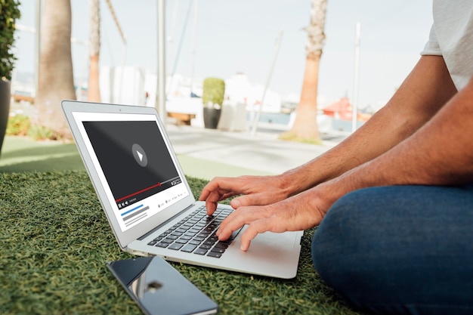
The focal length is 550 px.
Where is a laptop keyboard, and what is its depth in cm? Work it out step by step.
Location: (196, 234)
Edges: (148, 243), (240, 228)
Size in pixels = sqrt((240 - 148)^2 + (243 - 228)^2) = 93 px
Real size ≈ 12.6 cm
Depth = focal length * real size / size in pixels = 550 * 12.6 / 93 = 74.5 cm
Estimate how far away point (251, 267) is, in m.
0.665
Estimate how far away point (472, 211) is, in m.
0.568
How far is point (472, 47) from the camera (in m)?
0.707
